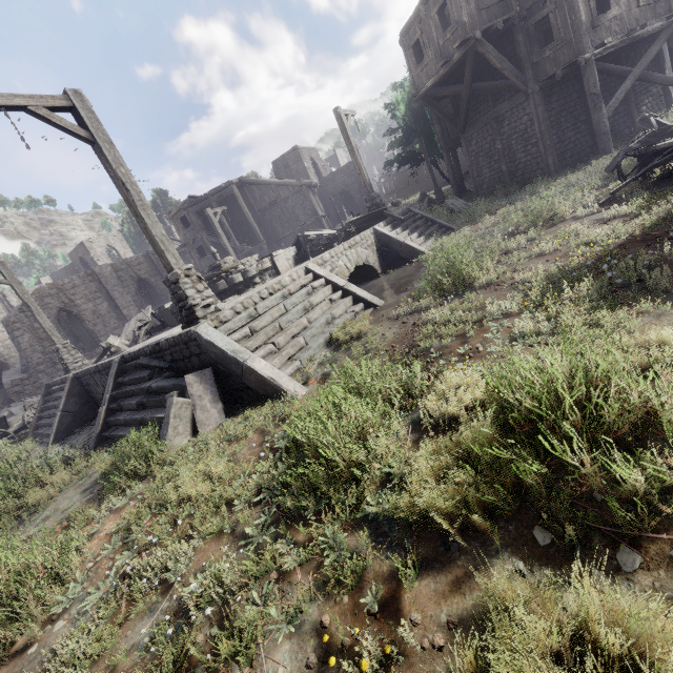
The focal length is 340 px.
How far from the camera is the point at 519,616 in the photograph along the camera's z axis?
5.21ft

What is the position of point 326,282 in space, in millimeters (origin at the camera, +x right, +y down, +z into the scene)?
(-260, -1412, 8773)

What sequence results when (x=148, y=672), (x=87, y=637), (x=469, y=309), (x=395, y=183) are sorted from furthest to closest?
(x=395, y=183) → (x=469, y=309) → (x=87, y=637) → (x=148, y=672)

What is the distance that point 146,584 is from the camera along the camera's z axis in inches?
117

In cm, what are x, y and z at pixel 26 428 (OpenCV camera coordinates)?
(-1366, 406, 1484)

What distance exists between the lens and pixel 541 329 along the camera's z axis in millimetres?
4051

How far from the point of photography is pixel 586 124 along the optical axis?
51.8 ft

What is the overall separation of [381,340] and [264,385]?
223 centimetres

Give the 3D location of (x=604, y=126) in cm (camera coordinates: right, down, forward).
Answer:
(1059, -830, 1332)

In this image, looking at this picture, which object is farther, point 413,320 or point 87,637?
point 413,320

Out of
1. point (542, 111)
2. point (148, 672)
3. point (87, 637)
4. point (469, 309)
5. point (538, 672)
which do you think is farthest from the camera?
point (542, 111)

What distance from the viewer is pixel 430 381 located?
14.0 feet

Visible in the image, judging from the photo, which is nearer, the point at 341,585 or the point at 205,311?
the point at 341,585

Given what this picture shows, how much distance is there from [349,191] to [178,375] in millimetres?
39615

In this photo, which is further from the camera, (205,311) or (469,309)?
(205,311)

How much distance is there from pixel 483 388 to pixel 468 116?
20840mm

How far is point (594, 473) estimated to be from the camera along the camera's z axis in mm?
2211

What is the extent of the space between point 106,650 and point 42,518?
4.05 metres

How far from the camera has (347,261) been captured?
10.5 metres

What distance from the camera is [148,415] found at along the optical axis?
257 inches

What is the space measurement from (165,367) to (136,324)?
7988 millimetres

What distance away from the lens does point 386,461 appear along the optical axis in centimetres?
309

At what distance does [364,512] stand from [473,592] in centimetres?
97
